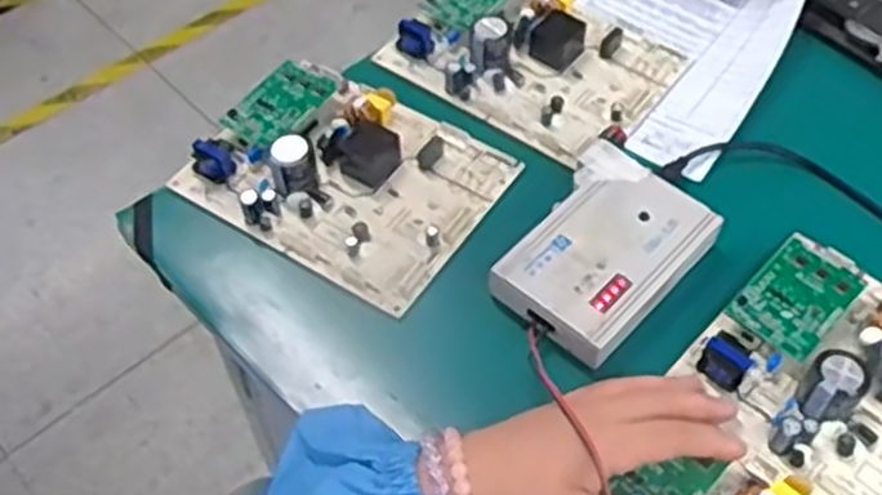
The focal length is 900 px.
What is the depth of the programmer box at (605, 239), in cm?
54.1
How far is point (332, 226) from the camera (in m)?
0.571
